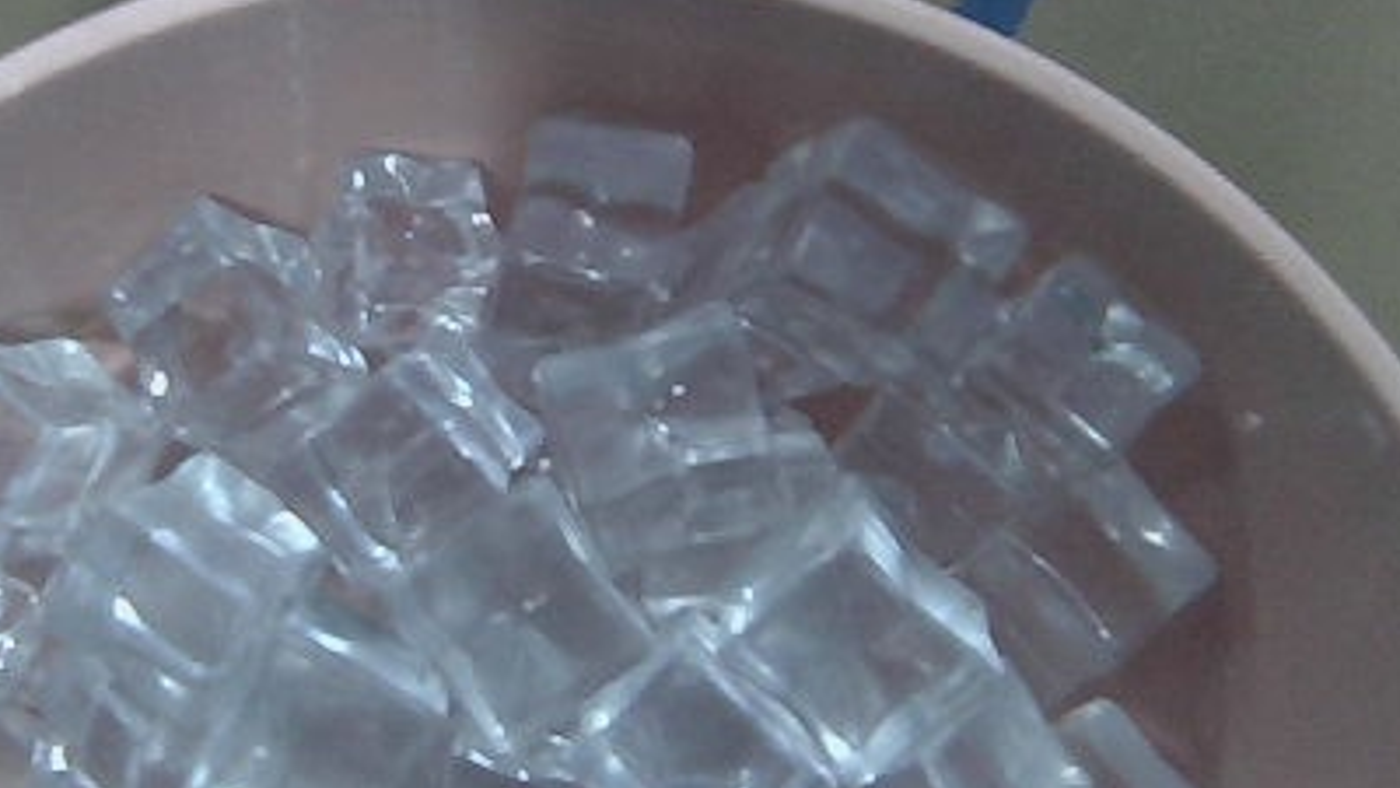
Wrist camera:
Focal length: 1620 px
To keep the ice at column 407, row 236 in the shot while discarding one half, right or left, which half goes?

right

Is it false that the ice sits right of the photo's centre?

yes

